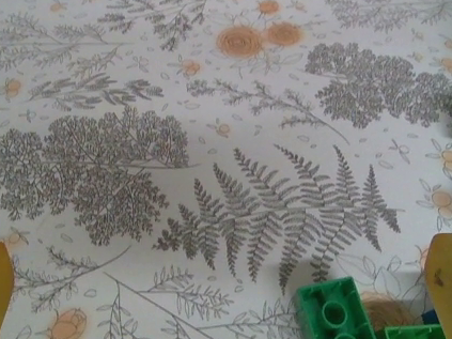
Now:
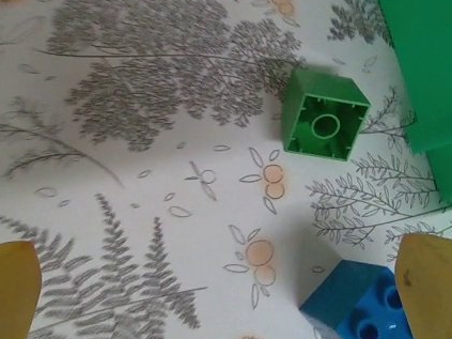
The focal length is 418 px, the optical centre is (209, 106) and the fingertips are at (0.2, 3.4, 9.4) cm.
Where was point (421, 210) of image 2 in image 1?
out of view
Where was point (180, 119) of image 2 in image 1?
[384, 116]
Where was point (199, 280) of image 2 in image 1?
[399, 205]
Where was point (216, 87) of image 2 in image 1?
[407, 103]
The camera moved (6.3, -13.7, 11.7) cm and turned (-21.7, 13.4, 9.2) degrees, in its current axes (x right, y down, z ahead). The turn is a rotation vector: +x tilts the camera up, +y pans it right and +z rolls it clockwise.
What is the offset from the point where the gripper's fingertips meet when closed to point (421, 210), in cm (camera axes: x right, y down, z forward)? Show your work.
In image 1: out of view, so can't triangulate
Estimated depth ≈ 20.7 cm
Right of the camera = (x − centre x) × depth ÷ focal length = (421 − 209) × 20.7 ÷ 418 = 10.5 cm
Down from the camera = (y − centre y) × depth ÷ focal length = (210 − 106) × 20.7 ÷ 418 = 5.2 cm
From the fingertips = (right, down, depth) − fingertips = (10.5, 5.2, 20.7) − (0.2, 3.4, 9.4) = (10.3, 1.8, 11.3) cm
Would the fingertips close on that exact spot? no
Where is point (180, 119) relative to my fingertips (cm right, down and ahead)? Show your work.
In image 1: (384, 116)
Lens distortion: small
With the camera's turn undone = (384, 116) rotated by (21.7, -13.4, -9.2) degrees = (272, -65)
Shift in y = -65 − 119 = -184 px
Pixels from centre = -65 − 106 = -171 px
Depth = (focal length × move down − pixels from centre × move ahead) ÷ shift = (418 × (-13.7) − (-171) × 11.7) ÷ (-184) = (-5726.6 − (-2000.7)) ÷ (-184) = -3725.9 ÷ (-184) = 20.2 cm
Right of the camera = (x − centre x) × depth ÷ focal length = (180 − 209) × 20.2 ÷ 418 = -1.4 cm
Down from the camera = (y − centre y) × depth ÷ focal length = (119 − 106) × 20.2 ÷ 418 = 0.6 cm
From the fingertips = (right, down, depth) − fingertips = (-1.4, 0.6, 20.2) − (0.2, 3.4, 9.4) = (-1.6, -2.8, 10.8) cm
Would the fingertips close on that exact spot? no
